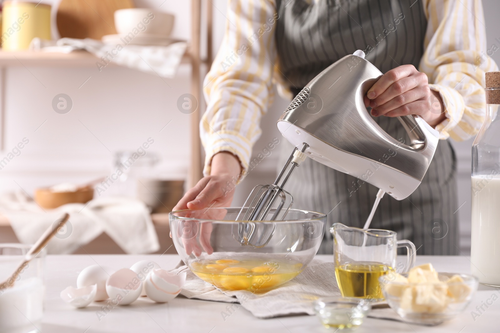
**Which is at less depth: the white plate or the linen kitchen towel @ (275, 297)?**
The linen kitchen towel is the nearer one.

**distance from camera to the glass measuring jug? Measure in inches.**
Looks like 34.4 in.

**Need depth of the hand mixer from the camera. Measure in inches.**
The depth is 34.7 in.

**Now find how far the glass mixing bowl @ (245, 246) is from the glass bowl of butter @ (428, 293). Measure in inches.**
approx 9.5 in

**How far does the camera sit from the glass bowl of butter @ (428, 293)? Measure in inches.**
Its depth is about 30.2 in.

